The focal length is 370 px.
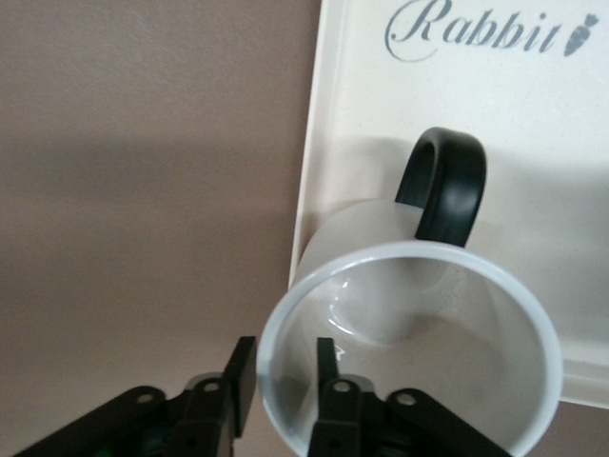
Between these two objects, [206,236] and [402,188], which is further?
[206,236]

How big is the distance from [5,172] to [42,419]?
0.585 feet

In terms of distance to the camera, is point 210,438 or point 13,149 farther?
point 13,149

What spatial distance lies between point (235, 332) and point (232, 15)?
0.171 m

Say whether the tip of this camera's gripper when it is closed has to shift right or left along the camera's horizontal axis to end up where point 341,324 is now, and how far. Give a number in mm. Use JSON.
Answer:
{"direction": "right", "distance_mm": 28}

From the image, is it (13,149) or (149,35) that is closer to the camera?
(149,35)

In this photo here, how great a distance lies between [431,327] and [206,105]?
160 mm

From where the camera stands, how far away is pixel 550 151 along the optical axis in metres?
0.168

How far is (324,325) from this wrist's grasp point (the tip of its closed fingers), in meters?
0.038

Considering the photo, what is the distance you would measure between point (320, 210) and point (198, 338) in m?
0.113

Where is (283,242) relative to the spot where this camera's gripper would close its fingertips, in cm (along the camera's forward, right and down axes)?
(3.8, -0.3, -5.7)

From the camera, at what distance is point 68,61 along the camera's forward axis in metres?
0.188

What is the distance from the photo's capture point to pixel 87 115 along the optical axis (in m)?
0.195

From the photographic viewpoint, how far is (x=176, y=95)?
0.186 meters

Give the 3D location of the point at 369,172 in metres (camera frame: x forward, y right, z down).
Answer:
(0.180, 0.030, -0.029)

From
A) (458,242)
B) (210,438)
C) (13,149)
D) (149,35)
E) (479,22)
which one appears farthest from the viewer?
(13,149)

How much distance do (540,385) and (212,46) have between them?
191mm

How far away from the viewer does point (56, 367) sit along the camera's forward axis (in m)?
0.248

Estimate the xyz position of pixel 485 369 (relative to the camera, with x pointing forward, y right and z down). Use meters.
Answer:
(0.138, 0.067, 0.052)

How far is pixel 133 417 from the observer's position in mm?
103

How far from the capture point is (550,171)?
0.559 ft

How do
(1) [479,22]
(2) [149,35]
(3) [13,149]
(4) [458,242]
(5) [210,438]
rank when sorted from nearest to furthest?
(5) [210,438], (4) [458,242], (1) [479,22], (2) [149,35], (3) [13,149]

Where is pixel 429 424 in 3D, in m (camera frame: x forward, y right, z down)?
(0.098, 0.033, 0.051)

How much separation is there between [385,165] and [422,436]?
120 millimetres

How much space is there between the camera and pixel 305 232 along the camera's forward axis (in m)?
0.188

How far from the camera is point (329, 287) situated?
0.639 ft

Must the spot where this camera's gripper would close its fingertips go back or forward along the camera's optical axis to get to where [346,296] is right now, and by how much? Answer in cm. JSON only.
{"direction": "forward", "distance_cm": 3.2}
